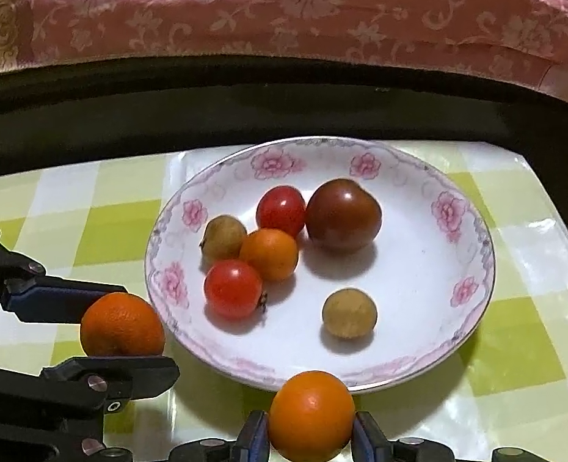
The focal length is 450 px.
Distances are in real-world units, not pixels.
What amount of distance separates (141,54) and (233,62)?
0.233 ft

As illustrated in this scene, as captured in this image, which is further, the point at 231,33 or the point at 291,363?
the point at 231,33

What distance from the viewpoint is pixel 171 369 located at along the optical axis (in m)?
0.16

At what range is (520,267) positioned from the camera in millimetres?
248

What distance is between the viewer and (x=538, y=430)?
175 mm

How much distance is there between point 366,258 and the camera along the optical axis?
25.3 cm

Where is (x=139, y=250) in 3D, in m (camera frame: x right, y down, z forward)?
(-0.091, 0.010, 0.277)

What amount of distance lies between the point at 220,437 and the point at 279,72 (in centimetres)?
25.4

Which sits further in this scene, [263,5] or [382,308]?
[263,5]

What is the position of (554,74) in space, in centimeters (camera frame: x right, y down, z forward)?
(20.3, -13.1, 29.1)

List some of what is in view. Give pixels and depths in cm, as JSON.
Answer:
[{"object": "lone longan", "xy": [350, 313], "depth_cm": 20.5}, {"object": "white floral-rimmed china plate", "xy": [434, 273], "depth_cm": 23.8}, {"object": "dark maroon tomato", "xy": [344, 215], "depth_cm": 23.7}, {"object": "green-and-white checked tabletop", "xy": [526, 371], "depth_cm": 19.9}]

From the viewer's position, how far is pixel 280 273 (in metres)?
0.23

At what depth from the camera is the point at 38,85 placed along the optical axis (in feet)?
1.11

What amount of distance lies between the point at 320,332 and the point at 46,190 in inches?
9.72

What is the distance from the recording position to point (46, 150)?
14.13 inches

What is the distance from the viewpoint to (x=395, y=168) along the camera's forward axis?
0.923 feet

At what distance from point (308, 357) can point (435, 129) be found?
0.711 ft

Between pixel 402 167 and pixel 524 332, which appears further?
pixel 402 167
